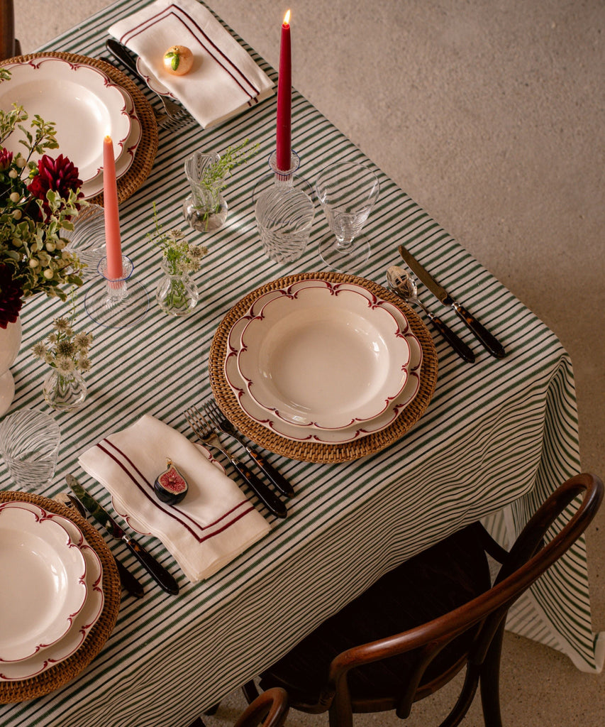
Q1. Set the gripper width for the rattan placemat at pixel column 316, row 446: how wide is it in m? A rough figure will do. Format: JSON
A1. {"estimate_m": 0.3}

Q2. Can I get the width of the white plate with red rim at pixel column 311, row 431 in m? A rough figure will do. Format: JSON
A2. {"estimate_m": 0.3}

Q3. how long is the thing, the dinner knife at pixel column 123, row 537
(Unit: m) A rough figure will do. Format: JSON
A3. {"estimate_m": 0.2}

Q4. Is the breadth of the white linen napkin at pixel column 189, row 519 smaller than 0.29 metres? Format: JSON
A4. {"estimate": true}

